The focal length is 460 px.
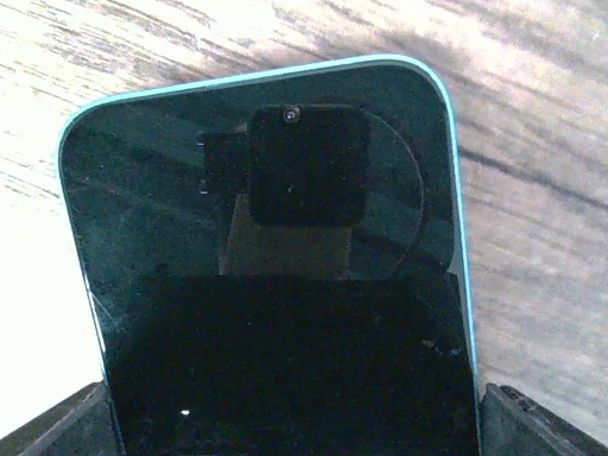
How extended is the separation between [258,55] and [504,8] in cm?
4.8

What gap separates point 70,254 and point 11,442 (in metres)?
0.042

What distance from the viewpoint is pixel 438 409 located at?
88mm

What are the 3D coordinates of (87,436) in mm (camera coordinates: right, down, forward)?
(-33, 32, 68)

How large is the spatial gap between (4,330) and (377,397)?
0.264 ft

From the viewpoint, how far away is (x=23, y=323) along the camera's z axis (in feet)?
0.319

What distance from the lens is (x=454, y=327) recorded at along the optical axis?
0.288 feet

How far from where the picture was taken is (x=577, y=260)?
0.096 meters

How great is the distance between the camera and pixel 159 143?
84 millimetres

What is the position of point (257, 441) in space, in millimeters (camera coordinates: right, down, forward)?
(-9, 42, 88)

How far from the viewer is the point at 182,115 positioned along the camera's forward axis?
0.083 m

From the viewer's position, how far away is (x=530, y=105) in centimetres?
9.3

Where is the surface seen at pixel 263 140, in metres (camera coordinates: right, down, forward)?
(-0.007, -0.016, 0.084)

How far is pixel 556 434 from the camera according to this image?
0.069 meters

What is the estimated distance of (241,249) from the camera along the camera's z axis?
8.6 cm

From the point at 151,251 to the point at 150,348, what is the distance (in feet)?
0.062

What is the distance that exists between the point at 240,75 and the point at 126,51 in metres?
0.025
